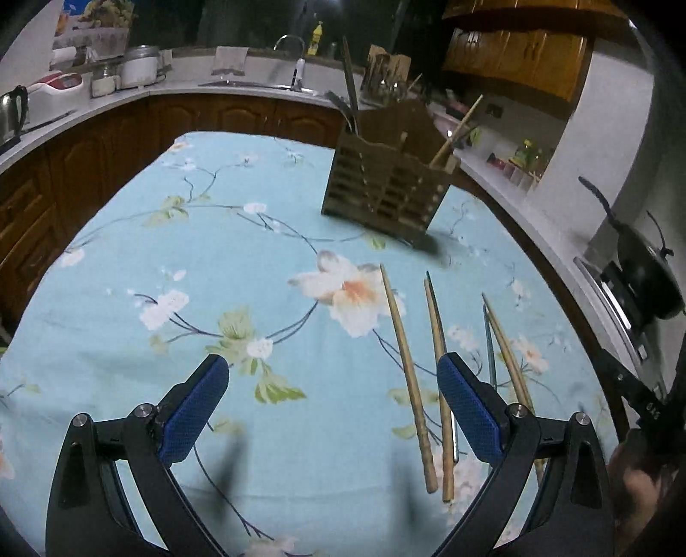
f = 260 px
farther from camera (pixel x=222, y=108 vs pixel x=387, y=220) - pixel x=222, y=108
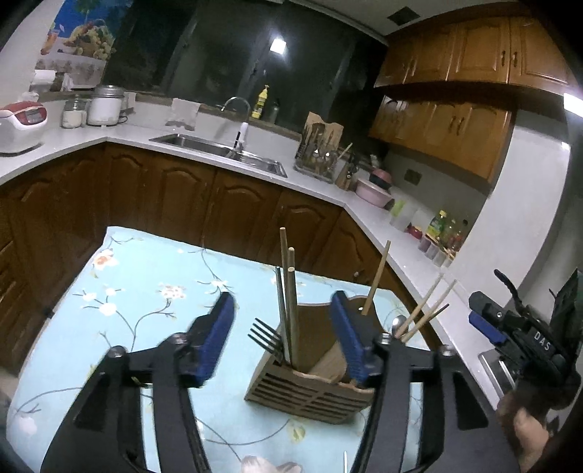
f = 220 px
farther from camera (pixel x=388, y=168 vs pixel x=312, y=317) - pixel x=388, y=168
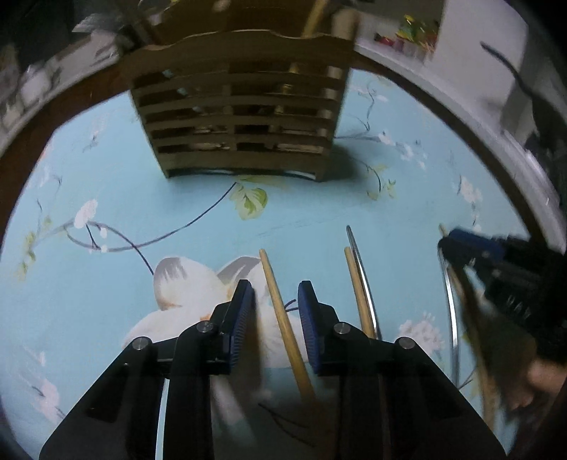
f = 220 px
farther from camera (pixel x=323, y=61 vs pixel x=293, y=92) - pixel x=293, y=92
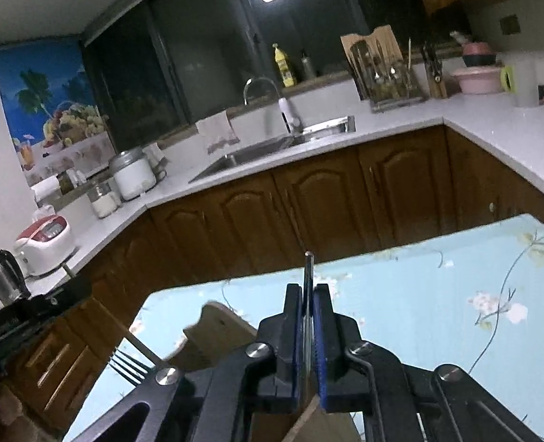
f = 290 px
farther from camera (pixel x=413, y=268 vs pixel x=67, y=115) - pixel x=67, y=115
